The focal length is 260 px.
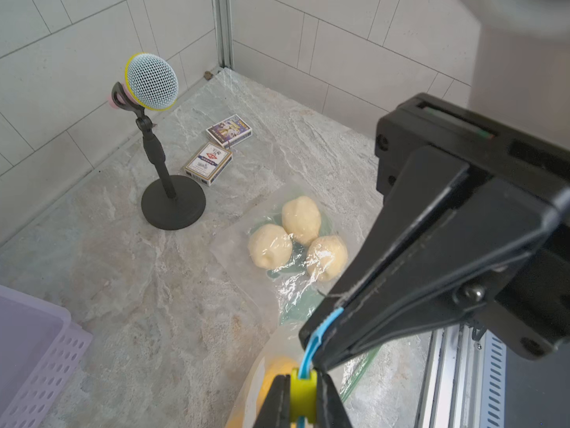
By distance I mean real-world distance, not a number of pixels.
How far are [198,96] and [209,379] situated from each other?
603 millimetres

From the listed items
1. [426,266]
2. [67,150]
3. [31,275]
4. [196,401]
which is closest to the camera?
[426,266]

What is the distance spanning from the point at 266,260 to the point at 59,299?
0.314 meters

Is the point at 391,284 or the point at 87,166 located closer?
the point at 391,284

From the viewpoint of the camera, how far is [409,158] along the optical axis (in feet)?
0.327

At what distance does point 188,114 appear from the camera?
0.662 m

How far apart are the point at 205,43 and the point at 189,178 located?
376 mm

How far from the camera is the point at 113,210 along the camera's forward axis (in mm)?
507

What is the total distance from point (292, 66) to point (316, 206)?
0.429 metres

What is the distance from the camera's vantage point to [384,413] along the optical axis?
0.372 metres

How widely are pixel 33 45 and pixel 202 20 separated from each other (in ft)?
1.192

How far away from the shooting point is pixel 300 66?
2.336 feet

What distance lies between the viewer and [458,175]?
86 millimetres

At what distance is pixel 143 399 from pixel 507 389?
57.3 cm

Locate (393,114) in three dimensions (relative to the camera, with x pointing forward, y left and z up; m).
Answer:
(0.115, -0.048, 0.040)

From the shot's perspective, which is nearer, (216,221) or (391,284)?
(391,284)

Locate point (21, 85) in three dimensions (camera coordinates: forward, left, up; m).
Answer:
(0.428, 0.381, 0.174)

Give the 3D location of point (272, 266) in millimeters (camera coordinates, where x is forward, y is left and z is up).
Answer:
(440, 20, -84)

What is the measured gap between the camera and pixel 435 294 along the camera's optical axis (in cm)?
8.3

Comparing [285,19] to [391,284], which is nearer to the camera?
[391,284]

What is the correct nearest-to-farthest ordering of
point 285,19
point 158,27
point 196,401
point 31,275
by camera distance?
1. point 196,401
2. point 31,275
3. point 158,27
4. point 285,19

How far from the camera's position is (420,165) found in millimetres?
95

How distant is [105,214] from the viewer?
501 mm
